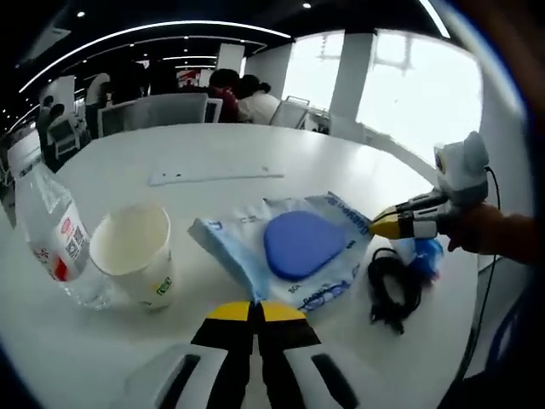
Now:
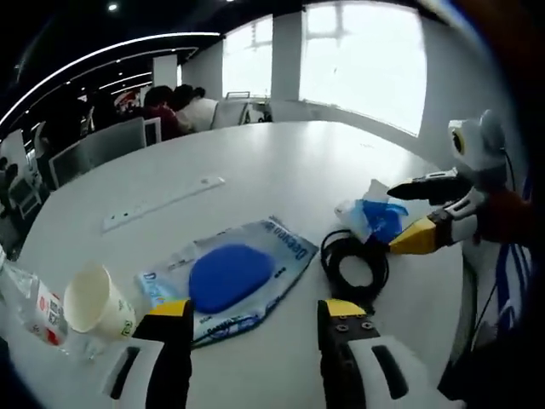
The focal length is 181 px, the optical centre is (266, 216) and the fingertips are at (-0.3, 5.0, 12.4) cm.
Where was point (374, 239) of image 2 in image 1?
[415, 266]
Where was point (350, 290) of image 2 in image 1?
[389, 305]
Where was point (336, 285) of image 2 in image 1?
[379, 296]
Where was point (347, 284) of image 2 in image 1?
[389, 298]
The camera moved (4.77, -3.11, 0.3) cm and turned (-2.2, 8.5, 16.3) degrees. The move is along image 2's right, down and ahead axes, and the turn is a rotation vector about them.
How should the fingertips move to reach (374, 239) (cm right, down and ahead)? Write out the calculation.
In image 1: (415, 266)
Lens distortion: too large to triangulate
Depth ≈ 24.2 cm
Right of the camera ≈ 16.6 cm
Down from the camera ≈ 3.7 cm
Offset = (right, down, depth) − fingertips = (16.6, 3.7, 24.2) − (-0.3, 5.0, 12.4) = (16.9, -1.3, 11.8) cm
If I closed now, would that point be between the fingertips? no
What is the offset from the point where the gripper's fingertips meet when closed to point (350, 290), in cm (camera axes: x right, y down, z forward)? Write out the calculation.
In image 1: (389, 305)
Lens distortion: noticeable, but triangulation still works here
Corrected for the turn = (389, 305) rotated by (2.2, -8.5, -16.3) degrees = (368, 259)
Shift in y = 259 − 290 = -31 px
Pixels from centre = 259 − 216 = 43 px
Depth = (focal length × move down − pixels from centre × move ahead) ÷ shift = (181 × (-3.11) − 43 × 0.3) ÷ (-31) = (-562.91 − 12.9) ÷ (-31) = -575.81 ÷ (-31) = 18.6 cm
Right of the camera ≈ 10.0 cm
Down from the camera ≈ 8.9 cm
Offset = (right, down, depth) − fingertips = (10.0, 8.9, 18.6) − (-0.3, 5.0, 12.4) = (10.3, 3.9, 6.2) cm
If I closed now, would that point be between the fingertips? no
